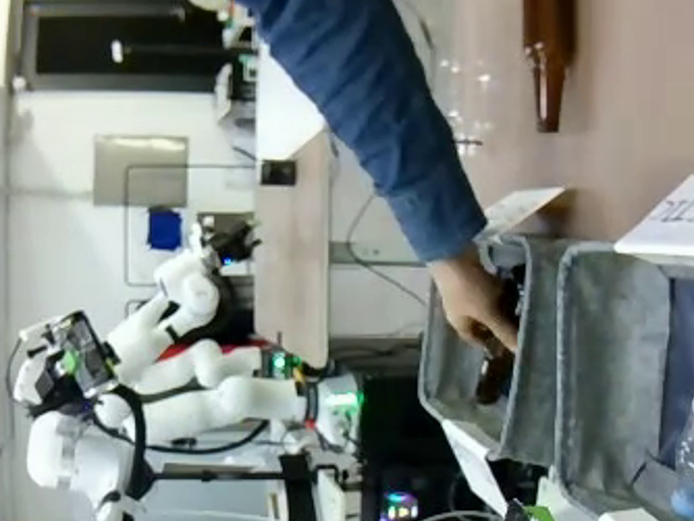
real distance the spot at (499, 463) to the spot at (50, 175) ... 18.9ft.
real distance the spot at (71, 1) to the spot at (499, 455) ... 20.1ft.
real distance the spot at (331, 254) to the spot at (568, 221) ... 4.2ft.
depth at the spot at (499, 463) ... 2.5ft.
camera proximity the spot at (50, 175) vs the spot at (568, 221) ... The spot at (568, 221).
